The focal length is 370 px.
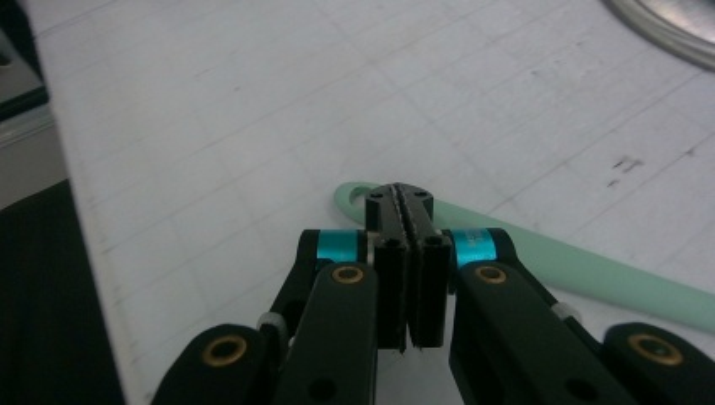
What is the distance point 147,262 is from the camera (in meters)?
0.12

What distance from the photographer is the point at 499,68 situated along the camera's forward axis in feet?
0.47

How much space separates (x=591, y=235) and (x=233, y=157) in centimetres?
12.0

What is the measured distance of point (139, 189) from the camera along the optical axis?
131 mm

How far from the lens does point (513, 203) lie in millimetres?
115

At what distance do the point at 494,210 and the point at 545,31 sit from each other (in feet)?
0.29

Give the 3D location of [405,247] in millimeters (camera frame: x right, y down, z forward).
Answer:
(10, 9, 73)

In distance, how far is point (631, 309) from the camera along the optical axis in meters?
0.10

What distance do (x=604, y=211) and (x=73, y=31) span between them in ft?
0.81

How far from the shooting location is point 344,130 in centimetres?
13.5

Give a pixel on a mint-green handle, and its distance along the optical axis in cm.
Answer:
(591, 274), 10.2 cm

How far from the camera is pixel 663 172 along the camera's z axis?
11.5 centimetres

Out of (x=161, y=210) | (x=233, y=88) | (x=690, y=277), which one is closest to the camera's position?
(x=690, y=277)

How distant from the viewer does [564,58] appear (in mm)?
143

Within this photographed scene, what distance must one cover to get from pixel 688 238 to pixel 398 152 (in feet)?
0.29

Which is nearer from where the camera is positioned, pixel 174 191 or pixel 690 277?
pixel 690 277

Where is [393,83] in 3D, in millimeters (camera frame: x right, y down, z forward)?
(14, -47, 144)

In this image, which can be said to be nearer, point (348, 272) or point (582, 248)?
point (348, 272)
